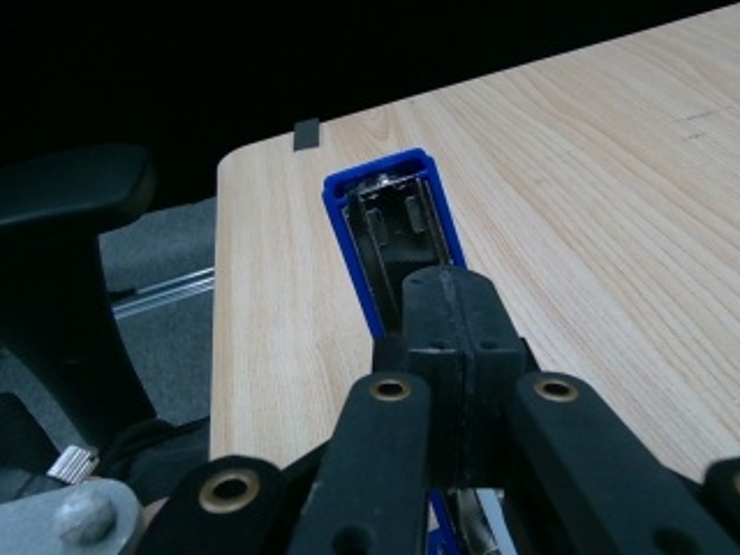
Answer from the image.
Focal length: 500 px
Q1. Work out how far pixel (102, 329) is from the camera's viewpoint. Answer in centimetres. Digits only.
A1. 39.0

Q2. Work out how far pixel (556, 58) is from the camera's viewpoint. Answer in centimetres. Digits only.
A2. 41.4

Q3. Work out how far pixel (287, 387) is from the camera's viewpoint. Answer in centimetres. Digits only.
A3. 22.3

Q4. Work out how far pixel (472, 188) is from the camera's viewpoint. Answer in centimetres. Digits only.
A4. 30.2

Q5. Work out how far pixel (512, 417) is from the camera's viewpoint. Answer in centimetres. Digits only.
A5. 7.1

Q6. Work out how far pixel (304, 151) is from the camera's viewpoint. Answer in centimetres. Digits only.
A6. 38.6

